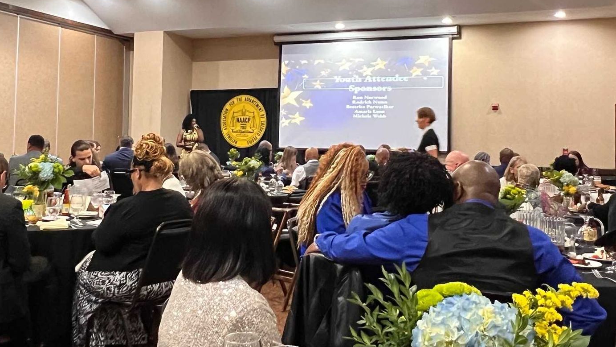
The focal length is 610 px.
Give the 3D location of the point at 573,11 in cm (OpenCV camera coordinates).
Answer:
(455, -276, 1058)

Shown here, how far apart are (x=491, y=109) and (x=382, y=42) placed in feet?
8.13

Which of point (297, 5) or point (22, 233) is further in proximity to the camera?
point (297, 5)

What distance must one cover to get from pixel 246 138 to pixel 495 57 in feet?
17.9

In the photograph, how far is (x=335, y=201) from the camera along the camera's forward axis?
12.3ft

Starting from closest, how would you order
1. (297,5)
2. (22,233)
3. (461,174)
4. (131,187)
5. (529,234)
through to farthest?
(529,234), (461,174), (22,233), (131,187), (297,5)

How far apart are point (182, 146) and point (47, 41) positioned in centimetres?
397

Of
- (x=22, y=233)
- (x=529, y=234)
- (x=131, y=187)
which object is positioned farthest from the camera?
(x=131, y=187)

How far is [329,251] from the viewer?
258 centimetres

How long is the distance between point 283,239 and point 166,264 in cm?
276

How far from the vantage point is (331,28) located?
1208cm

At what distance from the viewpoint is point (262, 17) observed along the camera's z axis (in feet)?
39.0

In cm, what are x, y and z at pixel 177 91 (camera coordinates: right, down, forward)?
(-291, -183, 1350)

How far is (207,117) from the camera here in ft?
45.1

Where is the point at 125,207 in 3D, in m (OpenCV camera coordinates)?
(-1.07, 0.20, 3.53)

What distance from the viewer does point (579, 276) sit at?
250 centimetres

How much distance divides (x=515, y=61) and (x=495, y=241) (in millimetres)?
10159

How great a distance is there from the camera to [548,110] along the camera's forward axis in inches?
451

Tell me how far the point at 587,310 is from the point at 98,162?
289 inches

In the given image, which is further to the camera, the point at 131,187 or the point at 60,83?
the point at 60,83

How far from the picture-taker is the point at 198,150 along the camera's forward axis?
482 cm

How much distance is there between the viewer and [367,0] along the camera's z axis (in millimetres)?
10827

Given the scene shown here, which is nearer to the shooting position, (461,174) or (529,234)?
(529,234)
